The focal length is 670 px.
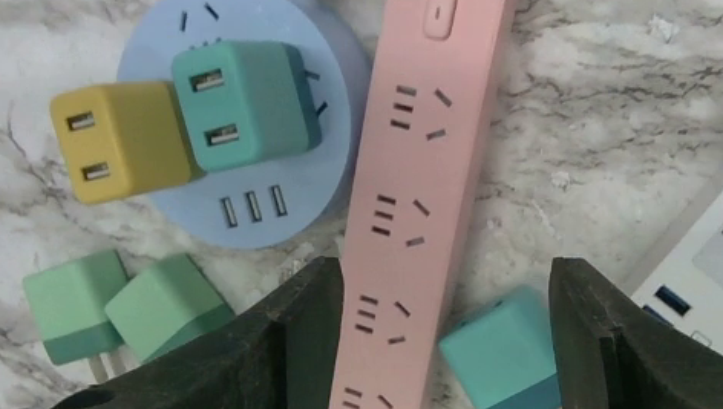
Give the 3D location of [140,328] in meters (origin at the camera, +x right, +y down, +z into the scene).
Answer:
(-0.097, 0.056, 0.321)

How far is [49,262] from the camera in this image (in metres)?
0.37

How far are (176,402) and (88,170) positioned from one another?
194mm

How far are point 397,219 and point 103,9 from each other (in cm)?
17.7

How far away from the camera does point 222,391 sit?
3.25 inches

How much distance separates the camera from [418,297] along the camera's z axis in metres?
0.26

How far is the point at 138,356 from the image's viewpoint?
325 millimetres

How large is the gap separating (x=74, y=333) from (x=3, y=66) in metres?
0.14

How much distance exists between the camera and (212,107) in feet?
0.73

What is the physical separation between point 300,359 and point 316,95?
0.16 m

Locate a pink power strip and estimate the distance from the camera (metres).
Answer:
[414, 169], 0.248 metres

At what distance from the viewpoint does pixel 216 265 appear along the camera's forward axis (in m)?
0.33

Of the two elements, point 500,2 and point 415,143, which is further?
point 415,143

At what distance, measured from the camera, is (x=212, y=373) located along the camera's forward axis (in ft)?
0.29

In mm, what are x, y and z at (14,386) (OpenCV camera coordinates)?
(-187, 100, 403)

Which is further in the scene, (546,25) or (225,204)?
(225,204)

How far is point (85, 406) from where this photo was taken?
0.08 m

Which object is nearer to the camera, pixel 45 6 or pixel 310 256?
pixel 310 256
